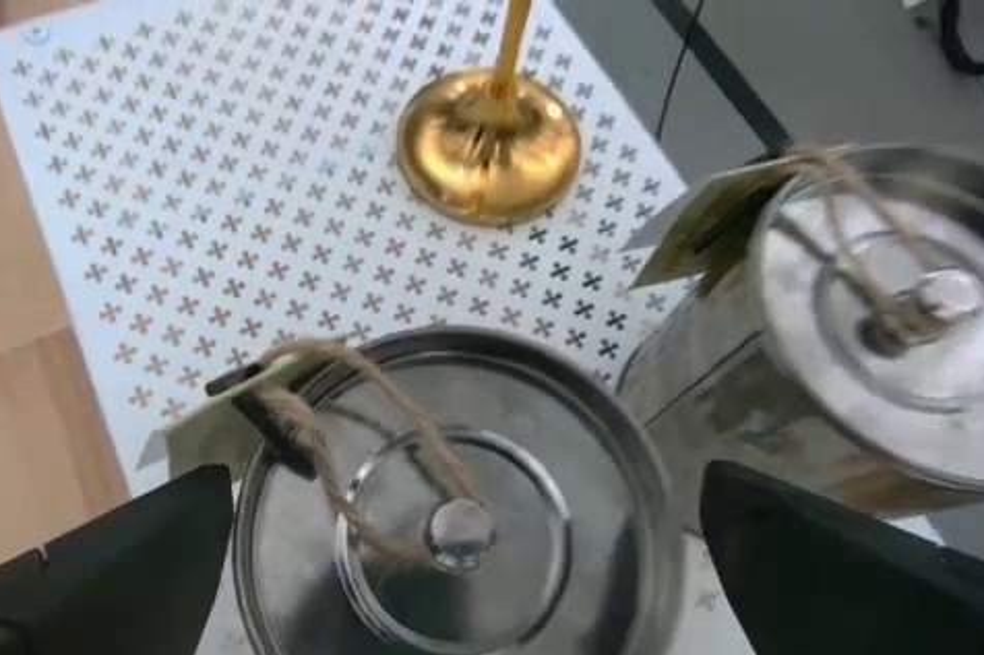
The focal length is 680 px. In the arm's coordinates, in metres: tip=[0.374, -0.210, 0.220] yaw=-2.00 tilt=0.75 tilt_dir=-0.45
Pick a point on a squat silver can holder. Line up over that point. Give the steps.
Squat silver can holder: at (445, 525)
Where the gripper would land: (473, 491)
Offset right in the image ≈ -0.005 m
Offset up in the image ≈ -0.007 m
Image right, in the arm's axes = (cos(yaw), sin(yaw)) = (cos(-2.00), sin(-2.00)) = (-0.416, -0.909)
Image up, in the arm's axes = (-sin(yaw), cos(yaw)) = (0.909, -0.416)
Move = offset right × image right + offset up × image up = -0.005 × (-0.416, -0.909) + (-0.007) × (0.909, -0.416) = (-0.004, 0.007) m
Target = tip + move = (0.374, -0.210) + (-0.004, 0.007) = (0.370, -0.203) m
Distance to move = √((-0.004)² + 0.007²) = 0.008 m
Lined up already (within 0.02 m)? 0.008 < 0.02, so yes
